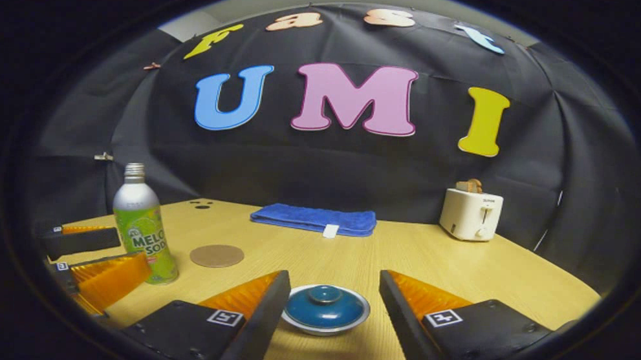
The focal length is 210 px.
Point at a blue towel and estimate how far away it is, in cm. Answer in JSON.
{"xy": [279, 214], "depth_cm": 61.1}
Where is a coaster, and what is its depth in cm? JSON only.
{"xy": [218, 254], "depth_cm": 31.5}
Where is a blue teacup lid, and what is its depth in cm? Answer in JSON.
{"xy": [325, 307], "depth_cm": 15.9}
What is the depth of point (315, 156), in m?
0.633
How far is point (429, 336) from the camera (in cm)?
6.0
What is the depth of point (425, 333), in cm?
6.4
